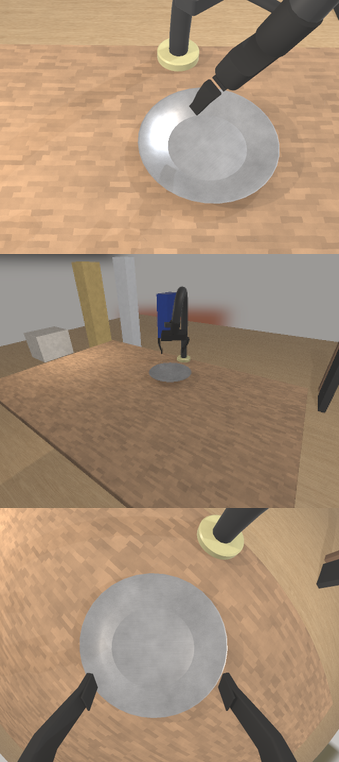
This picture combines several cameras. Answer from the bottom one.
### What's the along-axis gap between the gripper tips and the plate at (x=153, y=645)?
About 12.7 centimeters

### lateral offset of the plate at (x=153, y=645) from the gripper fingers?
Left: 0.6 centimeters

